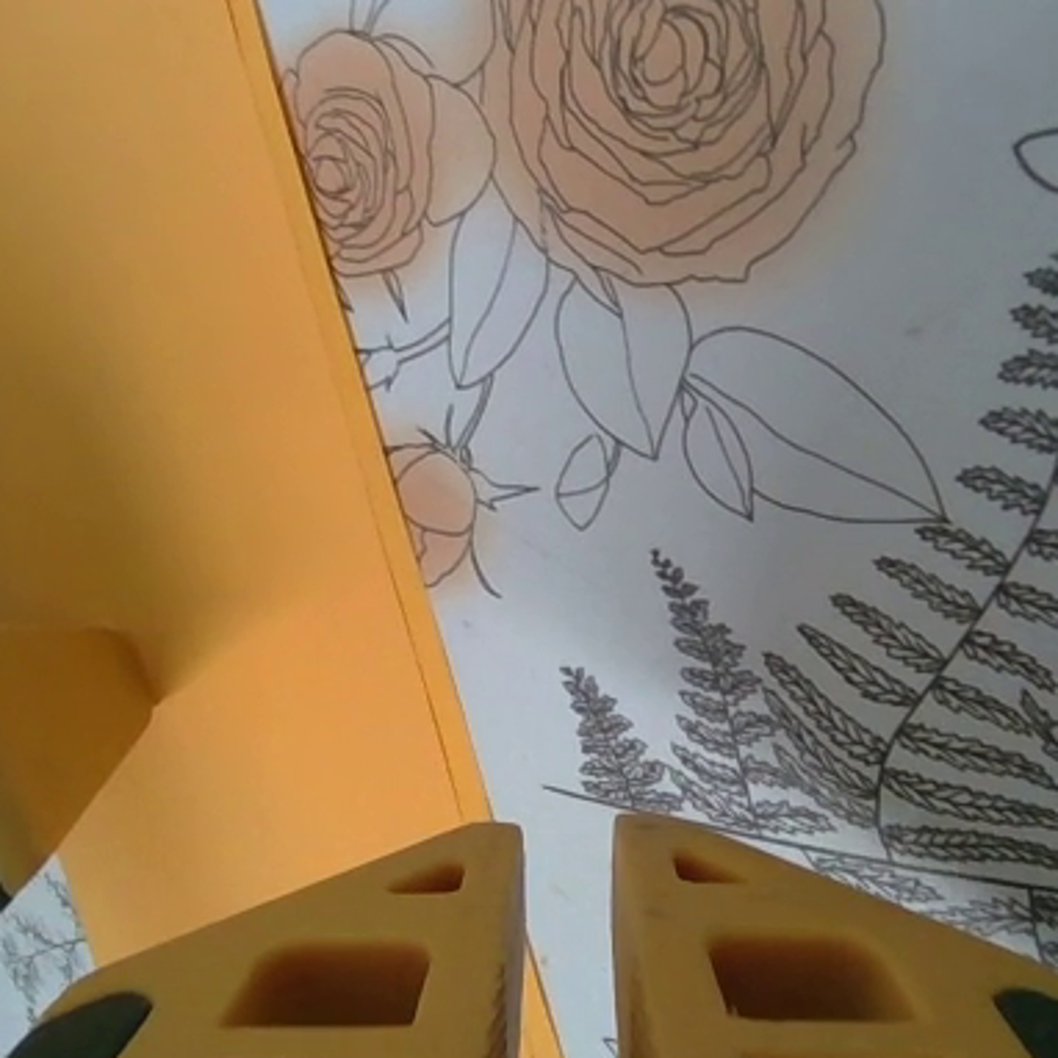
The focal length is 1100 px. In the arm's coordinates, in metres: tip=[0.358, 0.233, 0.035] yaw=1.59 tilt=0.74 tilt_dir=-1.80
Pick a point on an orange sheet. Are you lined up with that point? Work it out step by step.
Orange sheet: pixel (56, 134)
Going straight down, the gripper lands at: (701, 777)
Gap right in the picture ~ -0.106 m
Gap up in the picture ~ 0.062 m
Picture right, in the arm's axes = (cos(yaw), sin(yaw)) = (cos(1.59), sin(1.59)) = (-0.019, 1.000)
Picture up, in the arm's axes = (-sin(yaw), cos(yaw)) = (-1.000, -0.019)
Move = gap right * picture right + gap up * picture up = -0.106 * (-0.019, 1.000) + 0.062 * (-1.000, -0.019) = (-0.060, -0.107) m
Target = tip + move = (0.358, 0.233) + (-0.060, -0.107) = (0.298, 0.126) m
Length of the move = sqrt((-0.060)**2 + (-0.107)**2) = 0.123 m
Lined up (within 0.02 m)? 0.123 >= 0.02, so no
